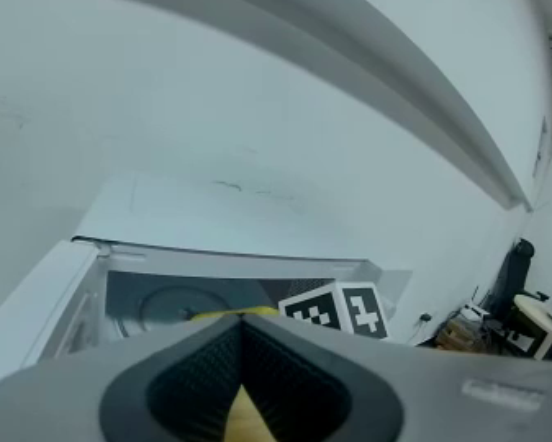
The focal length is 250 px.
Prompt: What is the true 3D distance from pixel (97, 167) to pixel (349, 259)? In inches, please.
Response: 20.3 in.

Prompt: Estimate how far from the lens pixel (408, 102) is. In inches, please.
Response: 32.0 in.

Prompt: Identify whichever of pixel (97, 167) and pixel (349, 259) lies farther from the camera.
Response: Pixel (97, 167).

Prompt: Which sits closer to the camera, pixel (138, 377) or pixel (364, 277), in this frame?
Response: Pixel (138, 377).

